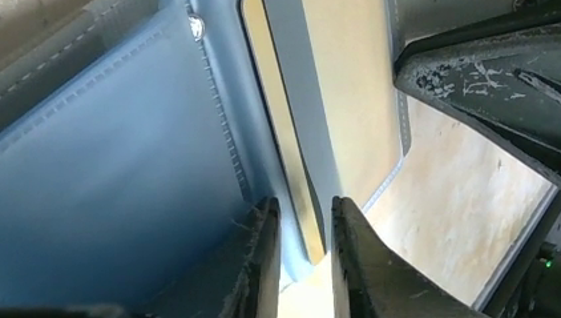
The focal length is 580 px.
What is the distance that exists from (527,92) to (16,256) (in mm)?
143

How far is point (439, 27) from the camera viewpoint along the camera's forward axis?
0.617 ft

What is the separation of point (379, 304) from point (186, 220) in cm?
5.0

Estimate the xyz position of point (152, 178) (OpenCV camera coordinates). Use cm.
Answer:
(-2.4, 0.4, 10.8)

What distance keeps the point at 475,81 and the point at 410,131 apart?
51 mm

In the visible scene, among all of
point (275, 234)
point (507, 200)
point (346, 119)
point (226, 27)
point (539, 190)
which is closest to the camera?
point (226, 27)

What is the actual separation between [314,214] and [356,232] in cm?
4.5

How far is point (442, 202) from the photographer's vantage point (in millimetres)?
262

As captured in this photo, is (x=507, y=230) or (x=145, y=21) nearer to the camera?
(x=145, y=21)

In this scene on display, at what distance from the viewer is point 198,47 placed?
0.11 meters

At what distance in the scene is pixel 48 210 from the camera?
90 millimetres

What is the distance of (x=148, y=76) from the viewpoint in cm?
10.3

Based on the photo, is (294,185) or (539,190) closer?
(294,185)

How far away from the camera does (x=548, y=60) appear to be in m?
0.16

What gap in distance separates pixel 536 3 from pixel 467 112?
0.04 m

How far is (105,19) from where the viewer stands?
104 mm

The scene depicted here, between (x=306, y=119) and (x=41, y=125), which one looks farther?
(x=306, y=119)

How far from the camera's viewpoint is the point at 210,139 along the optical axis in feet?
0.40

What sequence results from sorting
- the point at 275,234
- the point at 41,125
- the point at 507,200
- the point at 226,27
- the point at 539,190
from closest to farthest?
1. the point at 41,125
2. the point at 226,27
3. the point at 275,234
4. the point at 507,200
5. the point at 539,190

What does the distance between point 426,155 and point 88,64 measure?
164 mm

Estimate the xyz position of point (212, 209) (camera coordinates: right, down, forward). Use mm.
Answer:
(-15, 11, 124)

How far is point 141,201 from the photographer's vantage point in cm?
10.7

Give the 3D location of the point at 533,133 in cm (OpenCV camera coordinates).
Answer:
(8.0, -0.8, 17.8)
